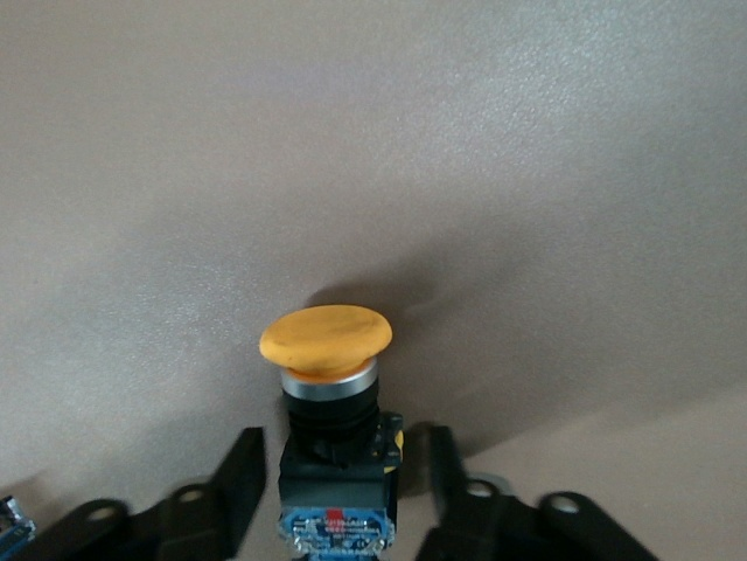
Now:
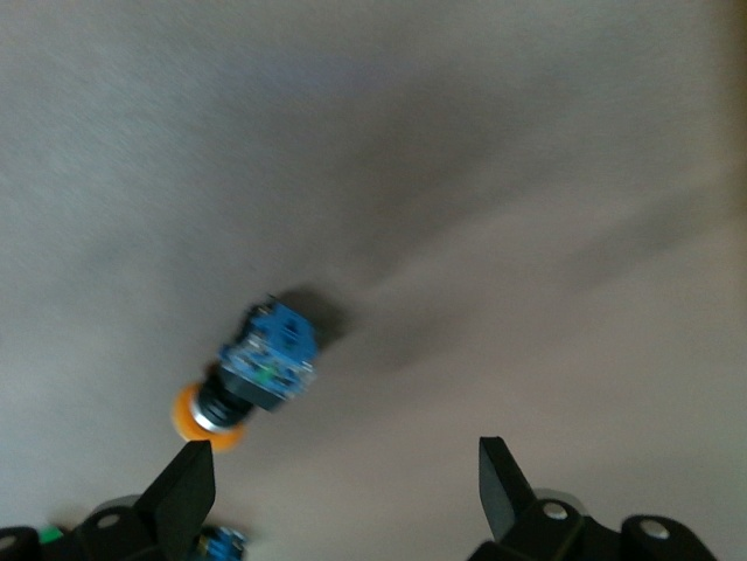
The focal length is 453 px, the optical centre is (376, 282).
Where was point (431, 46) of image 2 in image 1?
[731, 314]
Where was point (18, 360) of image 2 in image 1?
out of view
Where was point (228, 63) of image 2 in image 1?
[516, 327]
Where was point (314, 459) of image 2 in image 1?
out of view
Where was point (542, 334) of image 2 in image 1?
out of view
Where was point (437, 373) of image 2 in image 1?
out of view
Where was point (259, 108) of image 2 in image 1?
[538, 368]
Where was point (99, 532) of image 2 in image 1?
on the gripper
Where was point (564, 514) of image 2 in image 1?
on the gripper
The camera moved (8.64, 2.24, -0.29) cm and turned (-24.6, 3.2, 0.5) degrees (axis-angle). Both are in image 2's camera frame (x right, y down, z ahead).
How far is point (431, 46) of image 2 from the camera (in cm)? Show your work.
Same point in image 1: (731, 314)
Lens distortion: small
With the camera's turn undone = (731, 314) rotated by (24.6, -3.2, -0.5) degrees = (712, 112)
Shift in x = 712 - 431 = 281 px
Pixels from centre = 712 - 376 = 336 px
Depth = (focal length · move right - pixels from centre · move ahead) / shift = (453 · 8.64 - 336 · (-0.29)) / 281 = (3913.92 - (-97.44)) / 281 = 4011.36 / 281 = 14.3 cm
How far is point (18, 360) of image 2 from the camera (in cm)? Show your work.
Same point in image 1: out of view, so can't triangulate
Estimated depth ≈ 24.6 cm
